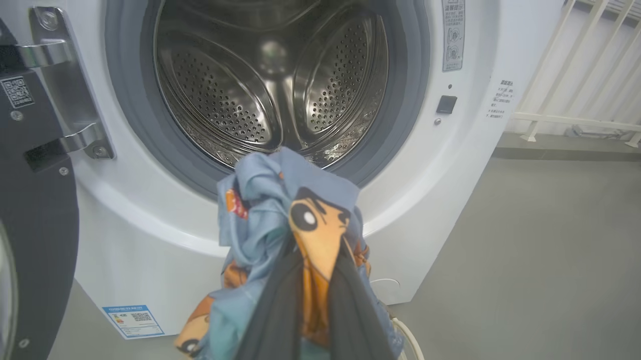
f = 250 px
The surface at (x=75, y=232) appears at a camera distance of 0.213 metres.
From the viewpoint of this photo, the surface at (x=483, y=217) is 0.823 metres away.
Between the surface at (x=146, y=109) and the surface at (x=213, y=216), the distance is 0.150 metres.
The camera depth at the surface at (x=146, y=109) is 0.228 metres.
The depth of the surface at (x=213, y=216) is 0.320 metres.
The distance from the camera to the surface at (x=378, y=175) is 0.343 metres.
